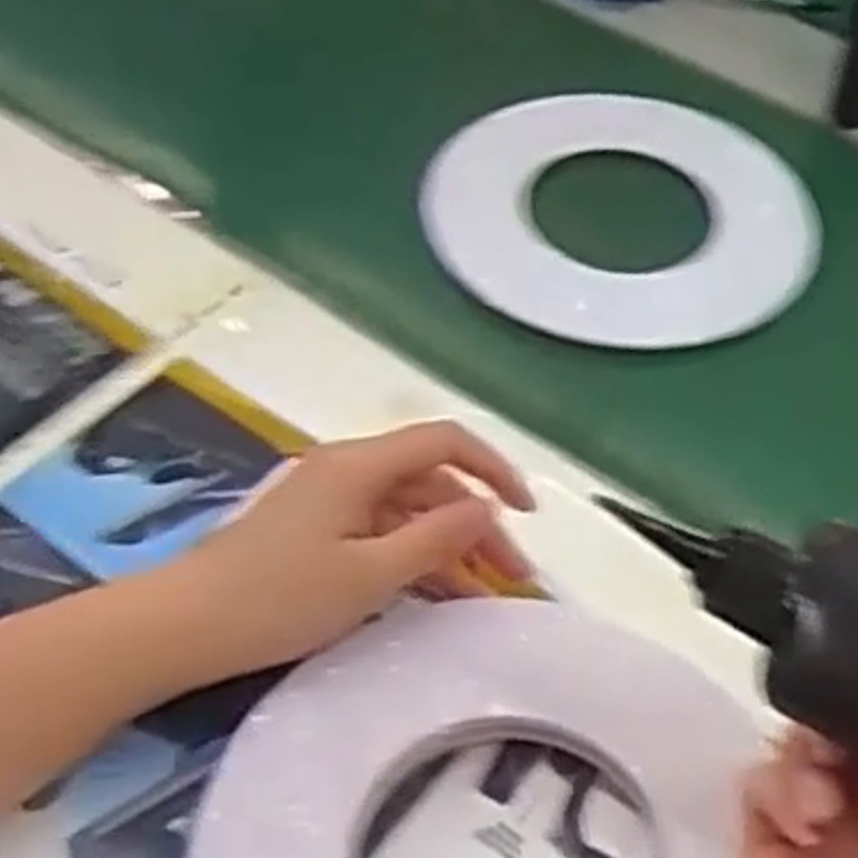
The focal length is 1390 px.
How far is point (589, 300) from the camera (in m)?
0.71
